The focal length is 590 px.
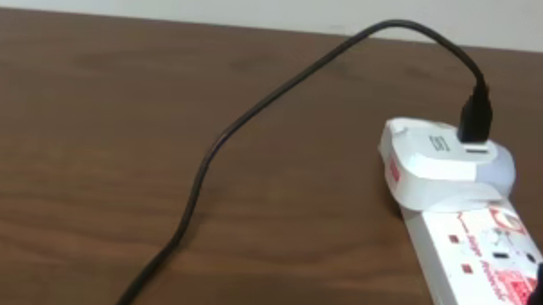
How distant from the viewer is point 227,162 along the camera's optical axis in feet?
1.338

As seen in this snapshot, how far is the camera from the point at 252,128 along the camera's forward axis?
449 millimetres

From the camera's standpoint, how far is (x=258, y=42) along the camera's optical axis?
1.903 feet

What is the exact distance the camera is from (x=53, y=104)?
17.49 inches

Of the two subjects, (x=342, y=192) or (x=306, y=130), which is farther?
(x=306, y=130)

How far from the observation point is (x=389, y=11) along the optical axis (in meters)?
0.608

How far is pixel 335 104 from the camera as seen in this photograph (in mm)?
492

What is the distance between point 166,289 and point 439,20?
437 mm

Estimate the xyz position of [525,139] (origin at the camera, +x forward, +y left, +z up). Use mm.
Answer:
(488, -204, 12)

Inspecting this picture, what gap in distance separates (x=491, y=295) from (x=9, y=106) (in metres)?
0.354

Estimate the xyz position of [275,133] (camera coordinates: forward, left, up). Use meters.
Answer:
(0.445, -0.003, 0.015)

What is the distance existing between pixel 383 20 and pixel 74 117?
299 millimetres

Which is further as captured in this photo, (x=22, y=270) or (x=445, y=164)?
(x=445, y=164)

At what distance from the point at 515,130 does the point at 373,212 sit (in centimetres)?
18.7

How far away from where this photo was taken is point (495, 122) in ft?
1.647

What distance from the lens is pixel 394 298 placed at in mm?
325

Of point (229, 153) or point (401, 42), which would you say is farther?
point (401, 42)
